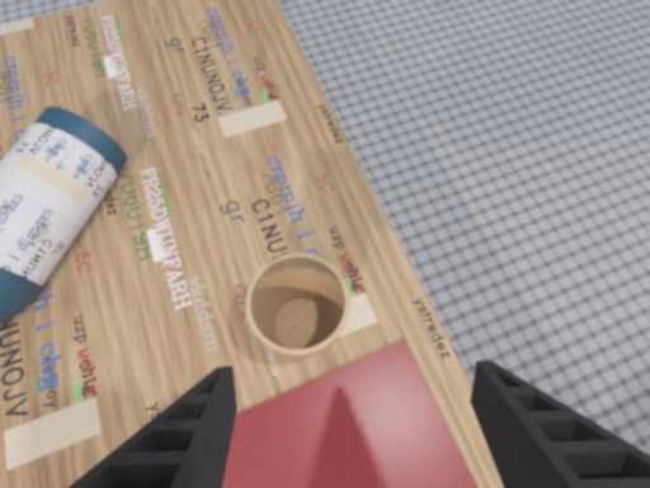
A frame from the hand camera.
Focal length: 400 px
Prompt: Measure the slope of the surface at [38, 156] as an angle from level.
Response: 13°

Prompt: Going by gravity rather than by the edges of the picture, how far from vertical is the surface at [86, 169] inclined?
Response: 26°

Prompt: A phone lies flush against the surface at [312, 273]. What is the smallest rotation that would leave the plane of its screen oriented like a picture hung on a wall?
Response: 5°

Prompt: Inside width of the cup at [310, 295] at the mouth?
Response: 4.9 cm

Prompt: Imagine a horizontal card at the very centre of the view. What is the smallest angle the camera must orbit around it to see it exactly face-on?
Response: 23°

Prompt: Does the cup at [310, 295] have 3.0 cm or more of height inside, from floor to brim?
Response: yes

